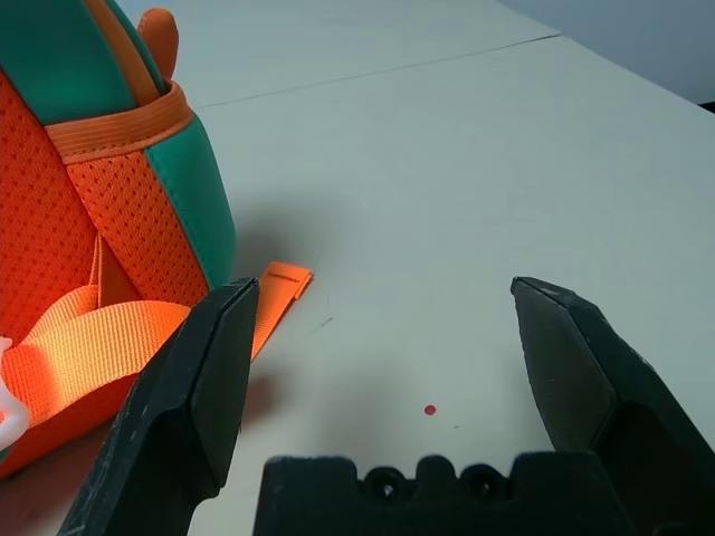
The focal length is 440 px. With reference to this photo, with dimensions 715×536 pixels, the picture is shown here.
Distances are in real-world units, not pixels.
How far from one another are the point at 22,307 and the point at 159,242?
0.05 m

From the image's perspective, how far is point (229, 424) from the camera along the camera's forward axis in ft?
0.31

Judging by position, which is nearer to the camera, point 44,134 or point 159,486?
point 159,486

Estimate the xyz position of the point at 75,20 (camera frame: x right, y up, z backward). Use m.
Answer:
(-0.080, 0.072, -0.126)

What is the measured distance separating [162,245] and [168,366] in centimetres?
9.1

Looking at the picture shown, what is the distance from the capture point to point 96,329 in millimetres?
142

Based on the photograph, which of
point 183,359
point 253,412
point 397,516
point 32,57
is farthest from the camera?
point 253,412

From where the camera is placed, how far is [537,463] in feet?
0.20

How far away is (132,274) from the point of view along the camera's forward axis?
0.16m

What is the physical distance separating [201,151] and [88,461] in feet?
0.44

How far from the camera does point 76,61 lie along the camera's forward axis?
13.1 cm

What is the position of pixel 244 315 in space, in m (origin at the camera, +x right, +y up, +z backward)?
(-0.027, -0.012, -0.109)

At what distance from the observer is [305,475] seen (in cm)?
6.2

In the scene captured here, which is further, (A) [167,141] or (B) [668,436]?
(A) [167,141]

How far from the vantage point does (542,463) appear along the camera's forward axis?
62mm

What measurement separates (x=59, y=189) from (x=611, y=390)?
0.16m

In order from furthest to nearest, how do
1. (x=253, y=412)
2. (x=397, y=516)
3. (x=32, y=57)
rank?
(x=253, y=412) → (x=32, y=57) → (x=397, y=516)

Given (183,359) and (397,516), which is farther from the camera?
(183,359)

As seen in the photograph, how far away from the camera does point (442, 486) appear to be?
60mm

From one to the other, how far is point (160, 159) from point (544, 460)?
0.473 feet

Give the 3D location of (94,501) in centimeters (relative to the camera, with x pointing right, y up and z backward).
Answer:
(-3.6, -3.3, -6.2)

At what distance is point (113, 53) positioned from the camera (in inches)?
5.32
